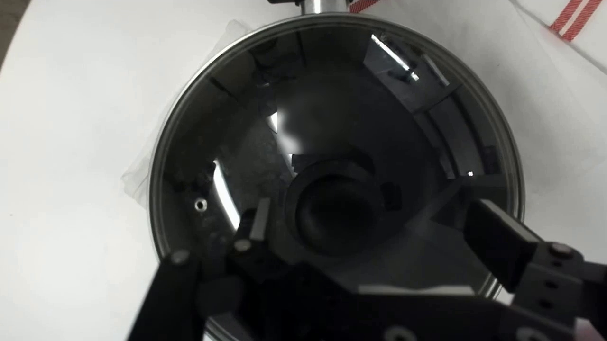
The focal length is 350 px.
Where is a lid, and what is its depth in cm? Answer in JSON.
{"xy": [346, 150], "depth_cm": 32.3}
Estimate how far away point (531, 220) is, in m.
0.345
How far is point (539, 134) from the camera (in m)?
0.338
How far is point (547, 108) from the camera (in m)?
0.336
